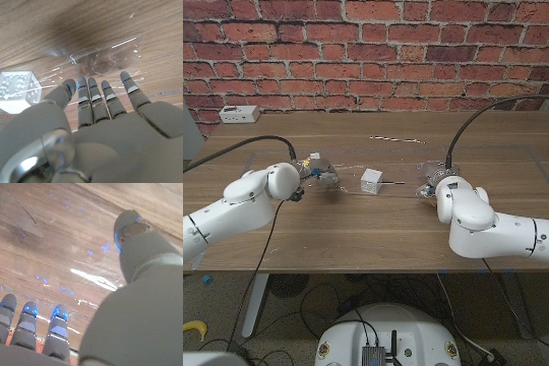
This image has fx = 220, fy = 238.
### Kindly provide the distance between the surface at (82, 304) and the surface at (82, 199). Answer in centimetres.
19.3 cm

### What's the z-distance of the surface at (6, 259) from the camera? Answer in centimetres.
27.4 cm

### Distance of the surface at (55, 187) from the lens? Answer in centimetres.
17.1 cm

